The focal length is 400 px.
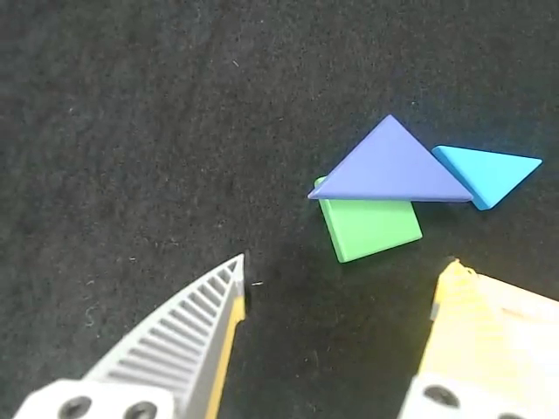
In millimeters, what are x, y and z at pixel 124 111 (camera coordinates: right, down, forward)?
(-60, -38, 164)

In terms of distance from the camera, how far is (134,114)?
164mm

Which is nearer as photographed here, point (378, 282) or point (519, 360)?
point (519, 360)

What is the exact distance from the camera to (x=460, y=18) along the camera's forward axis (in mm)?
184

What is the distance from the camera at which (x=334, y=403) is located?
0.511ft

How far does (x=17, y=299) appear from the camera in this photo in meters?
0.15

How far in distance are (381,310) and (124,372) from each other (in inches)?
4.34

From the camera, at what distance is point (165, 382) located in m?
0.08

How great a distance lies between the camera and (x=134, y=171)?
6.33 inches

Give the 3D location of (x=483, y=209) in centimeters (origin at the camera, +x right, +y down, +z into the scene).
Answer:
(9.0, 0.2, 16.9)

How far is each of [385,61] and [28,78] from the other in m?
0.15

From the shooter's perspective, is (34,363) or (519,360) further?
(34,363)

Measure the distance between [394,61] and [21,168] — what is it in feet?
0.53

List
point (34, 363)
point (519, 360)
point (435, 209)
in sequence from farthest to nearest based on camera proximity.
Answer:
point (435, 209) > point (34, 363) > point (519, 360)

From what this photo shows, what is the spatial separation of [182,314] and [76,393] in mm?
32

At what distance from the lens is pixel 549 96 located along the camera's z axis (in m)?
0.18

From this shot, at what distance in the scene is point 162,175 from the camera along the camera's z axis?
16.2 centimetres
